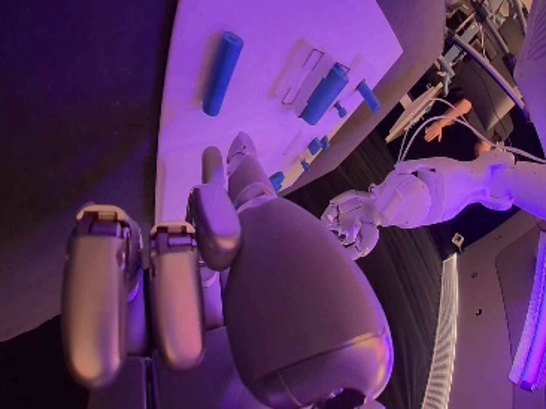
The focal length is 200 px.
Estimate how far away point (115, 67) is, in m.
0.087
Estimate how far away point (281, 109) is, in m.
0.221
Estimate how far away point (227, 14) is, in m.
0.100
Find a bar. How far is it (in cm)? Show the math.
Position in the image: (223, 70)
Opposite edges: (208, 113), (234, 34)
Size in the image = √((234 − 208)² + (113 − 34)²) = 83 px
Real size ≈ 4.9 cm
Depth = focal length × real size / size in the image = 200 × 4.9 / 83 = 11.8 cm
